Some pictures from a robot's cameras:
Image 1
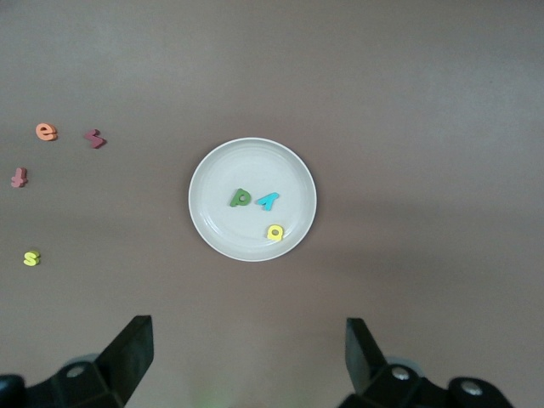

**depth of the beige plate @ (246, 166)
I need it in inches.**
20.3 in.

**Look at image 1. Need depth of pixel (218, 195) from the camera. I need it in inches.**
20.7 in.

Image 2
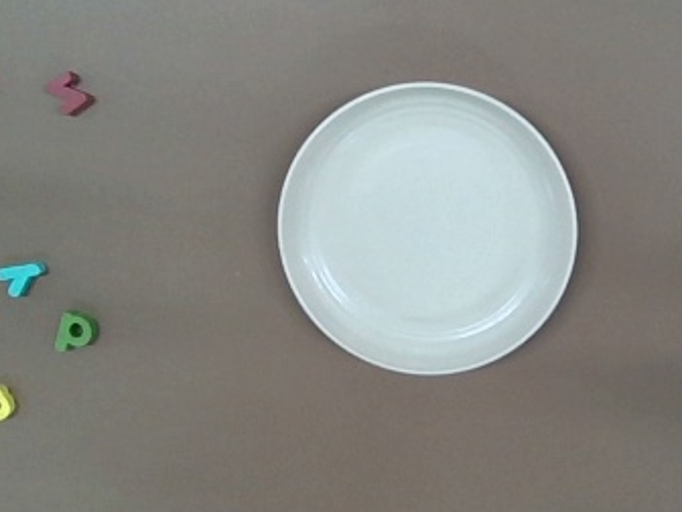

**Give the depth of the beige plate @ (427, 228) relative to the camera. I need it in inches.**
21.2 in.

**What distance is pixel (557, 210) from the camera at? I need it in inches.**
19.9 in.

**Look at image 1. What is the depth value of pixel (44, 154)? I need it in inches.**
20.3 in.

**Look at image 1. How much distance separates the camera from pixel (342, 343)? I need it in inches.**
23.5 in.

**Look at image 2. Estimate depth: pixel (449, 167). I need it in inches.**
20.6 in.

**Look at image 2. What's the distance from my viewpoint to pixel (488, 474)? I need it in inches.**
22.7 in.

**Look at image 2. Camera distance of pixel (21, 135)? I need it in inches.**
22.9 in.

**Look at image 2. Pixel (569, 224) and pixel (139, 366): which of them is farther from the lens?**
Pixel (139, 366).

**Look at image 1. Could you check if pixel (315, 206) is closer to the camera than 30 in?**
Yes.

